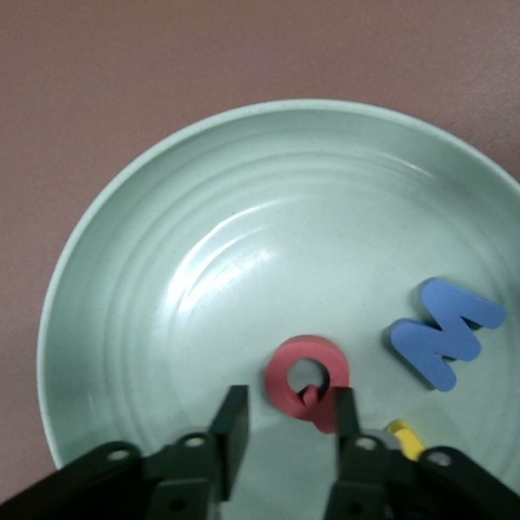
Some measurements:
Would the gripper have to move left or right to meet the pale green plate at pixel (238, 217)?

left

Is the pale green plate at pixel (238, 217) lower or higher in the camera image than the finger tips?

higher

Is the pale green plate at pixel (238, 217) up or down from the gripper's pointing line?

up

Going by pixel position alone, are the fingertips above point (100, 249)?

no

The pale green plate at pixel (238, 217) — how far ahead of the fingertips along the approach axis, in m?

0.007 metres

